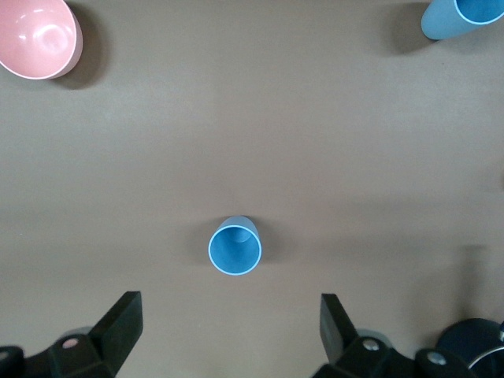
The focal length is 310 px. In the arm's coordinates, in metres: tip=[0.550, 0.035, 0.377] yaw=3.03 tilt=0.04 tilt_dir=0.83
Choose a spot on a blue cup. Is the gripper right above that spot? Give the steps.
Blue cup: pixel (235, 250)
Spot straight below the gripper: (250, 193)
Offset right in the picture ≈ -0.026 m
Offset up in the picture ≈ -0.094 m
Picture right, in the arm's axes = (cos(yaw), sin(yaw)) = (cos(3.03), sin(3.03)) = (-0.994, 0.111)
Picture up, in the arm's axes = (-sin(yaw), cos(yaw)) = (-0.111, -0.994)
Move = offset right × picture right + offset up × picture up = -0.026 × (-0.994, 0.111) + (-0.094) × (-0.111, -0.994) = (0.036, 0.091) m
Target = tip + move = (0.550, 0.035) + (0.036, 0.091) = (0.586, 0.126) m
Distance to move = √(0.036² + 0.091²) = 0.098 m
Lined up (within 0.02 m)? 0.098 ≥ 0.02, so no
